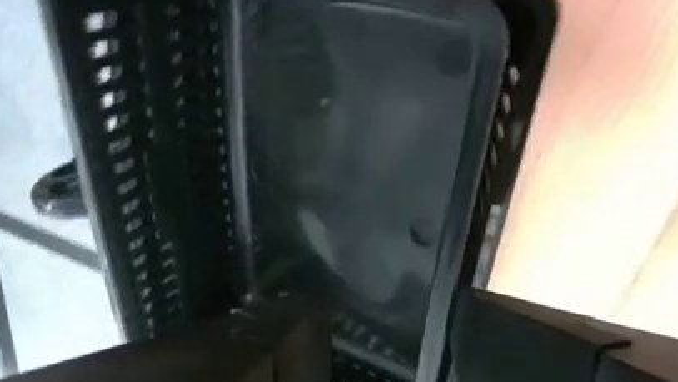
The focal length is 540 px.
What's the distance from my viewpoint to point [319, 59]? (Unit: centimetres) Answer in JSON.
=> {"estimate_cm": 18.4}
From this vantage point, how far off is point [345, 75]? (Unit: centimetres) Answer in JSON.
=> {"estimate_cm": 18.2}
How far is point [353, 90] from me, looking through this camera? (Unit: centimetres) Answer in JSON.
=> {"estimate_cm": 18.3}
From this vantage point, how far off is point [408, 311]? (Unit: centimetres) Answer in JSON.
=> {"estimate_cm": 20.8}
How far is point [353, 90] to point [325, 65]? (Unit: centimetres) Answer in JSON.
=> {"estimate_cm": 1.3}
